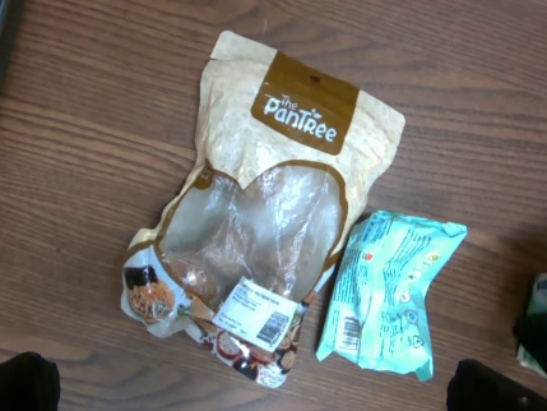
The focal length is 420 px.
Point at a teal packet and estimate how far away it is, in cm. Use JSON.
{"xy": [399, 249], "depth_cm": 28.7}
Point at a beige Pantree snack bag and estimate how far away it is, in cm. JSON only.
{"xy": [227, 268], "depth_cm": 27.6}
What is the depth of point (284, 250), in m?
0.286
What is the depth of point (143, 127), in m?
0.306
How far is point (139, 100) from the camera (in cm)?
30.7
